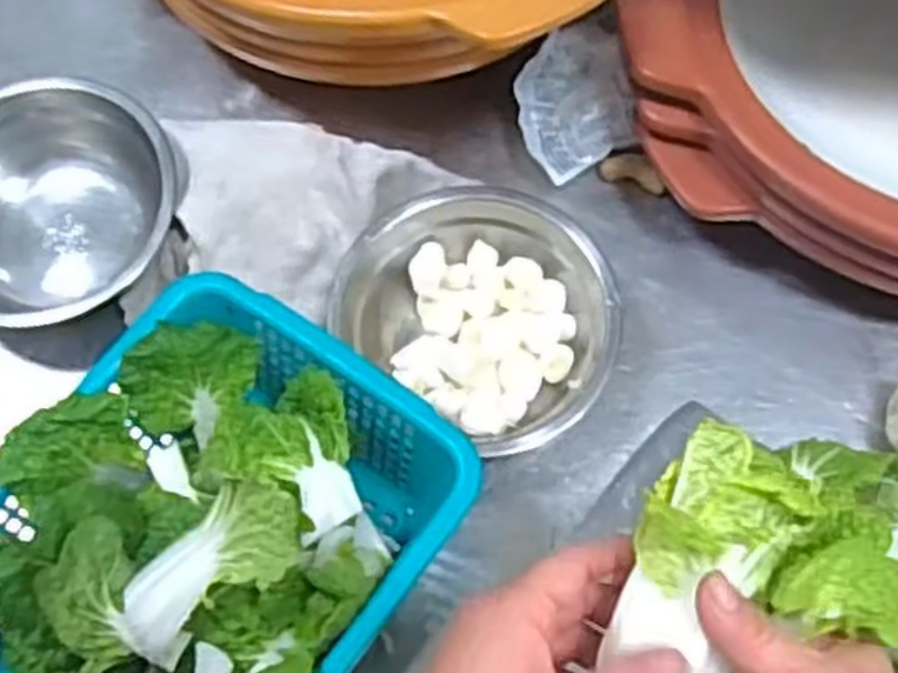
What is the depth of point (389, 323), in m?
0.63
